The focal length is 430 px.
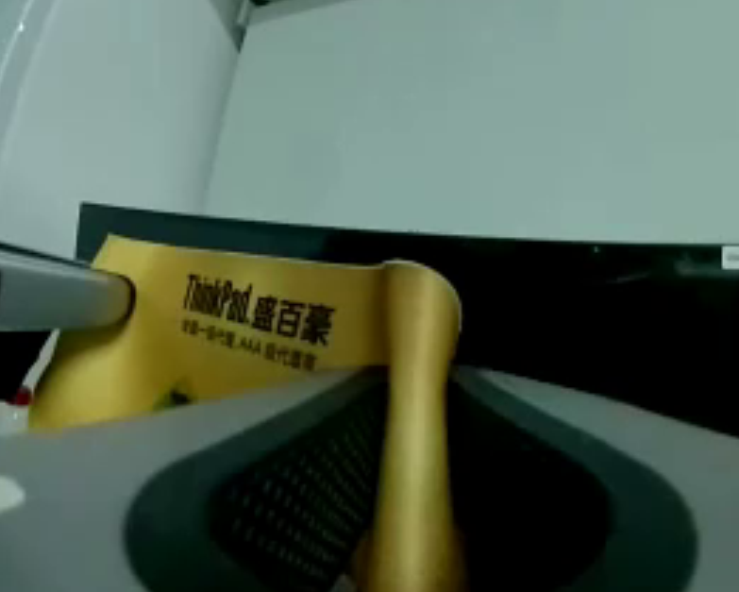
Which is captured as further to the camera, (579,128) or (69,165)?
(69,165)

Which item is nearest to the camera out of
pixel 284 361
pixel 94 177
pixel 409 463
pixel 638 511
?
pixel 638 511

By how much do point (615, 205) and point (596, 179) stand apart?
4.2 cm

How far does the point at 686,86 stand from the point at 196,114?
89.0cm

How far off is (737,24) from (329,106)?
25.66 inches

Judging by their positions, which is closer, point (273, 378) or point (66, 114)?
point (273, 378)

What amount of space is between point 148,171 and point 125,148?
6.4 centimetres

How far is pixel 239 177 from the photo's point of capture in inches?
31.20

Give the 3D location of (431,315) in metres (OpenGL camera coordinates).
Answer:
(0.017, -0.006, -0.117)

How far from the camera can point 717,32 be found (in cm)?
37.9

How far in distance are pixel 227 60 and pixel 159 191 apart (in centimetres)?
33.5

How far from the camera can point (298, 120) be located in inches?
28.51

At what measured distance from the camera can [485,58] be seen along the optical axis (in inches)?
21.59

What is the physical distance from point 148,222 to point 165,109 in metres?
0.53

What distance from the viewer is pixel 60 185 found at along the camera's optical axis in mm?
639

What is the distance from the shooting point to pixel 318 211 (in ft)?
2.28

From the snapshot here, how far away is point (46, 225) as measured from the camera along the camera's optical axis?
2.082 feet

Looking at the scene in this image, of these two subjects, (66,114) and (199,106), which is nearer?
(66,114)

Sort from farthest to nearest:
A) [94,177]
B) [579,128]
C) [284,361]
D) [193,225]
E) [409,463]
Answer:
[94,177]
[579,128]
[193,225]
[284,361]
[409,463]

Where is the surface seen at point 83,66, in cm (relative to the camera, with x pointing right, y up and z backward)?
(-51.2, 36.0, -60.9)

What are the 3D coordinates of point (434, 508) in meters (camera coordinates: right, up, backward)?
(0.015, -0.053, -0.107)

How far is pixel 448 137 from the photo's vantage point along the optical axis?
580 millimetres

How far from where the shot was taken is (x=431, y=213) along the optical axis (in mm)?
595
